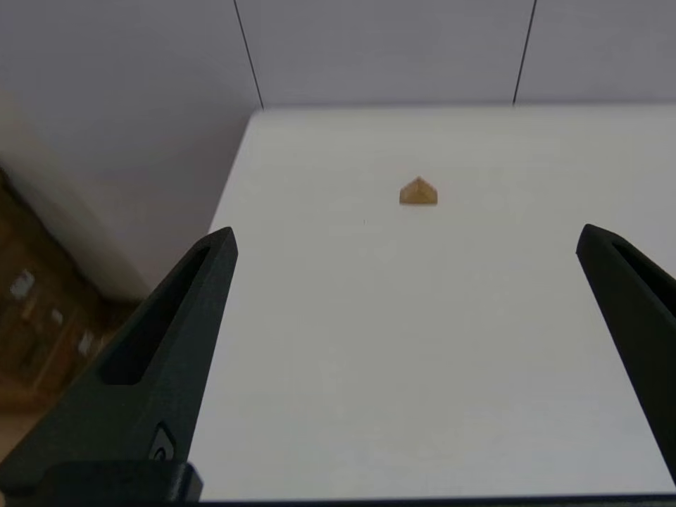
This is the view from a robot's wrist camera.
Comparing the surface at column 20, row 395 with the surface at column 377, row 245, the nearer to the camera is the surface at column 377, row 245.
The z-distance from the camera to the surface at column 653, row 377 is 0.08 meters.
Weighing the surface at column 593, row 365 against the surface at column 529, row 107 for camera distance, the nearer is the surface at column 593, row 365.
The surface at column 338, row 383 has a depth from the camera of 0.43 meters.
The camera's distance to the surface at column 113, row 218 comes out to 1.00 meters.
